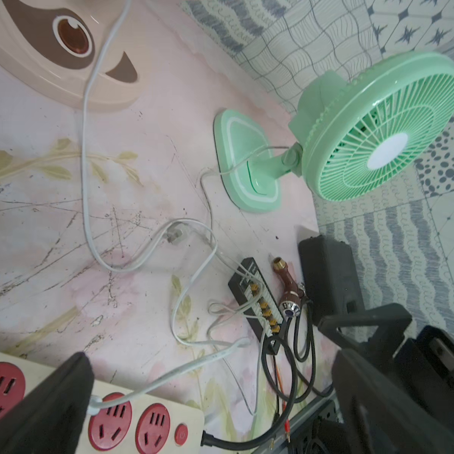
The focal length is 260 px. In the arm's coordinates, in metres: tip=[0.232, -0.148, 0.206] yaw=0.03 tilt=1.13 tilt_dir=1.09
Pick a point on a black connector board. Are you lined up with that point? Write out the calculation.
Black connector board: at (265, 308)
Spot straight below the gripper: (53, 356)
Error right in the picture ≈ 0.303 m
Error up in the picture ≈ 0.062 m
Picture right, in the arm's axes = (cos(yaw), sin(yaw)) = (cos(0.03), sin(0.03)) = (1.000, 0.030)
Picture up, in the arm's axes = (-sin(yaw), cos(yaw)) = (-0.030, 1.000)
Move = error right · picture right + error up · picture up = 0.303 · (1.000, 0.030) + 0.062 · (-0.030, 1.000) = (0.301, 0.071) m
New position = tip + move = (0.232, -0.148) + (0.301, 0.071) = (0.533, -0.077) m
Distance to move = √(0.301² + 0.071²) = 0.309 m
Lined up (within 0.02 m)? 0.309 ≥ 0.02, so no
